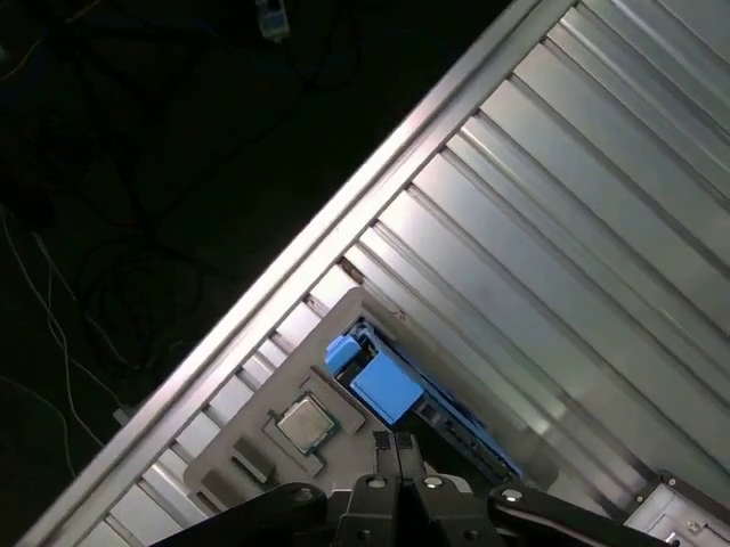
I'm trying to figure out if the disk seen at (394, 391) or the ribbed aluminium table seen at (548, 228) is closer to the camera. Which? The disk
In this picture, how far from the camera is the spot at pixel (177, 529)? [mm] ~355 mm
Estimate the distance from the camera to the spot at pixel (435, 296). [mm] ~355 mm
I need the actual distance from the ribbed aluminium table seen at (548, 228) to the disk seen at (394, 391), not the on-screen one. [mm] ~223 mm
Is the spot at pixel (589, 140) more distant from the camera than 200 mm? Yes
